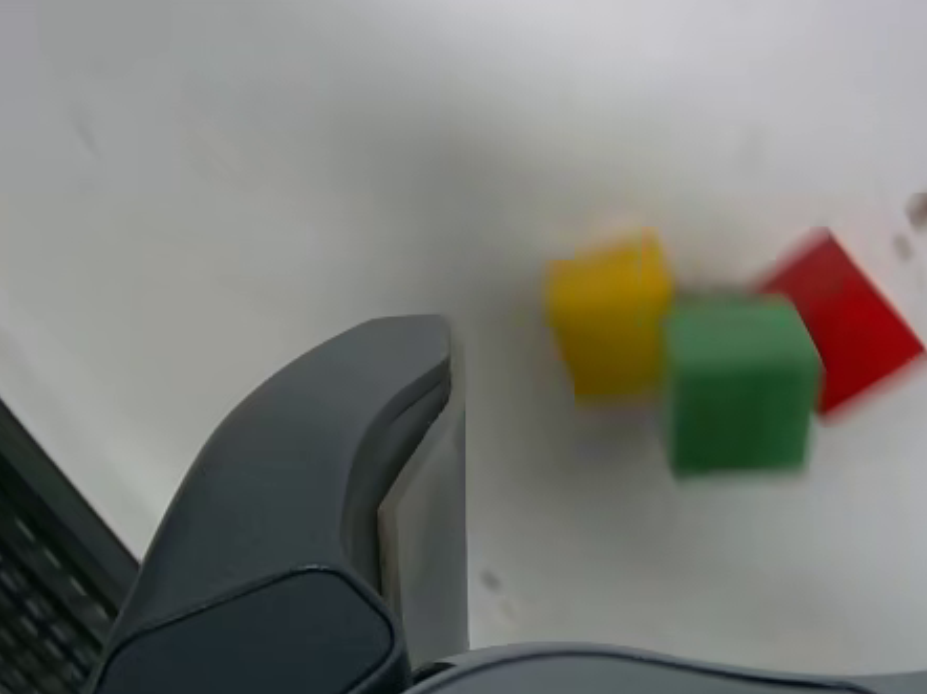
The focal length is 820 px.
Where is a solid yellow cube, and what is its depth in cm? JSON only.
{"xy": [611, 296], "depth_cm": 27.4}
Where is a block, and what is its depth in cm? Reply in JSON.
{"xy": [867, 342], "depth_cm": 27.3}
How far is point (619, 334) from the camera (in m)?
0.279
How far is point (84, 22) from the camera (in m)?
0.263
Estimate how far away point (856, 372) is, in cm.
27.7
